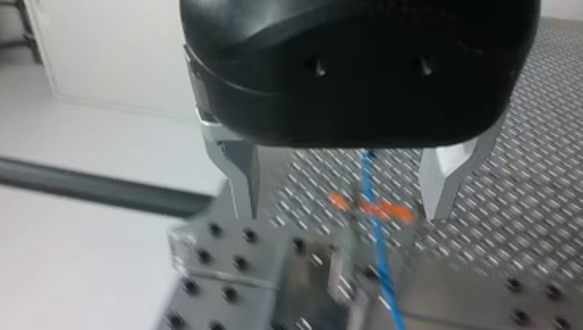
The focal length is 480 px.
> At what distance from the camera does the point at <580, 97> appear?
634 mm
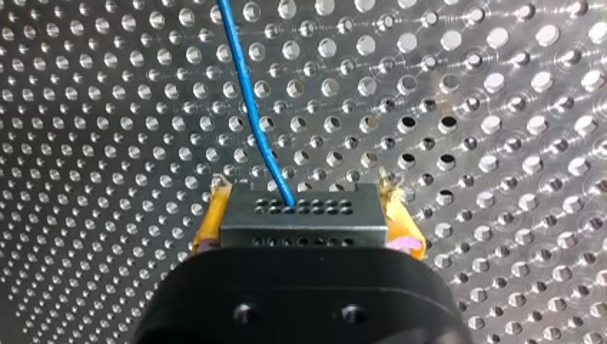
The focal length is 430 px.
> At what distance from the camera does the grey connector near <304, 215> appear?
112 mm
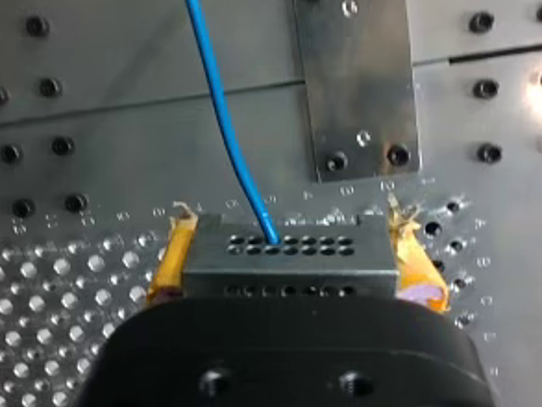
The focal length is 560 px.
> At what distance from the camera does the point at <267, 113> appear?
282 mm
